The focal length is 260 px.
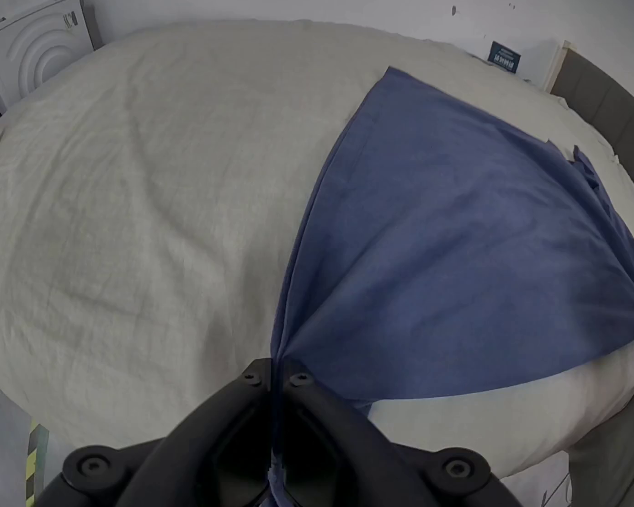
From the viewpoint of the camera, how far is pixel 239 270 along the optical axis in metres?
0.147

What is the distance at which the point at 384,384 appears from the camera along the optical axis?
133 mm

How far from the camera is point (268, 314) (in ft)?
0.444

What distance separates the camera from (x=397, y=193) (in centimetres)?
20.2

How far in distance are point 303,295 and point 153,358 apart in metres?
0.091

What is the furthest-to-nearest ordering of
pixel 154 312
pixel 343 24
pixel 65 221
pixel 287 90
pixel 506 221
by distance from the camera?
1. pixel 343 24
2. pixel 287 90
3. pixel 506 221
4. pixel 65 221
5. pixel 154 312

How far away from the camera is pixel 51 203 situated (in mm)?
153

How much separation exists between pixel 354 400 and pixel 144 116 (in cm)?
34.5

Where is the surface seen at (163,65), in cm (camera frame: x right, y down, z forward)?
(-26.1, -34.2, 32.5)

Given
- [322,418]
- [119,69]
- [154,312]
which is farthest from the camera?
[119,69]

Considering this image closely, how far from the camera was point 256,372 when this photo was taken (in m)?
0.091

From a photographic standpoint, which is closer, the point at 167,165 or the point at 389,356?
the point at 389,356

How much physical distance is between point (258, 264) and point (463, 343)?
141 millimetres

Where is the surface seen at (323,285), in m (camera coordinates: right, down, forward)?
(0.004, 0.019, 0.153)

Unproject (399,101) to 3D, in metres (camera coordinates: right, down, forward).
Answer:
(0.111, -0.190, 0.286)

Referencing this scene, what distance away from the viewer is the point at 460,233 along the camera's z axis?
0.187 meters

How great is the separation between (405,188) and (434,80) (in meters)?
0.338

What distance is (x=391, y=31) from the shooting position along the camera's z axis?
765 mm

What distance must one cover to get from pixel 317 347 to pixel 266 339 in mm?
27

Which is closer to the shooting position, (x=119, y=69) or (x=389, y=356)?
(x=389, y=356)

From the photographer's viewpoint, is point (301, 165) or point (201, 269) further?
point (301, 165)

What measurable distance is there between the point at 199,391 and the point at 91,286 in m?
0.103

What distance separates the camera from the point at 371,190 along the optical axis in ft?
0.659
